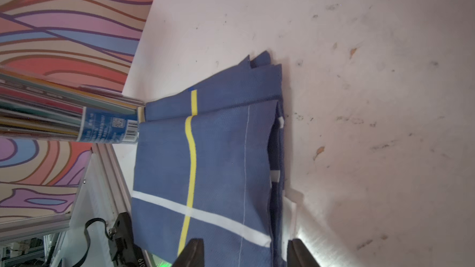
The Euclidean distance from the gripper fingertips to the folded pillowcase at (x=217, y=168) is 8.2 centimetres.
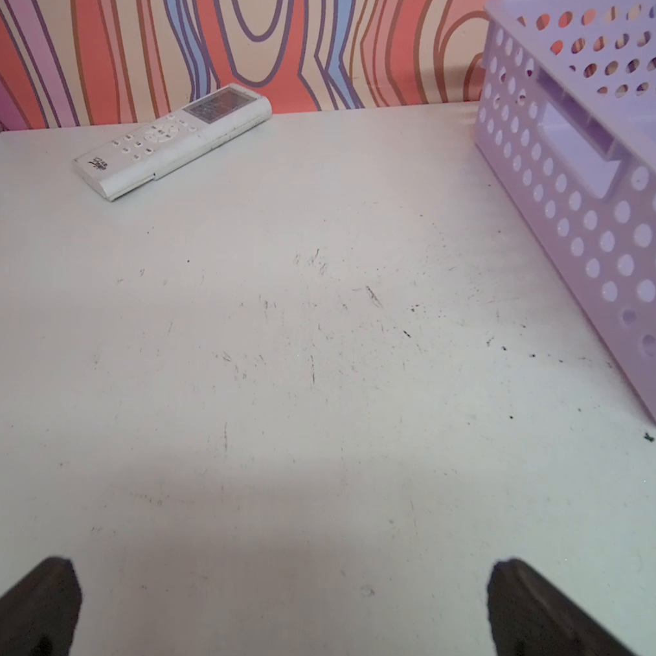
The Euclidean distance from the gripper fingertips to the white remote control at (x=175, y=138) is 31.8 centimetres.
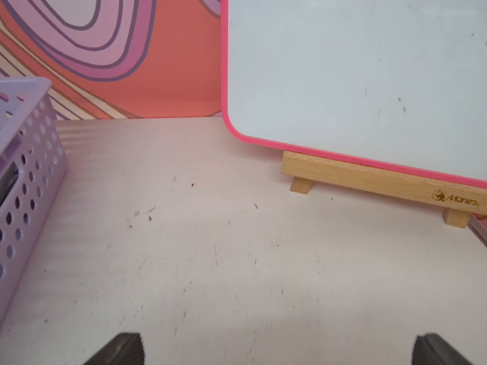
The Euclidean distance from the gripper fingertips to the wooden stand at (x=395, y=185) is 19.4 centimetres.
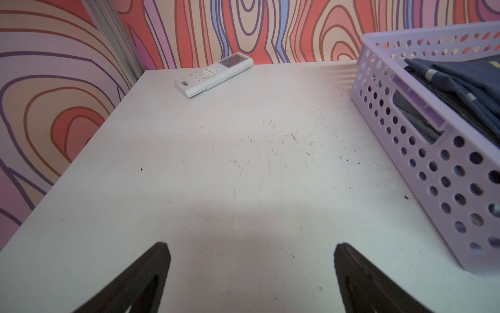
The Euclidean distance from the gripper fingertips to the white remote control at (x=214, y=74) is 31.4 centimetres.
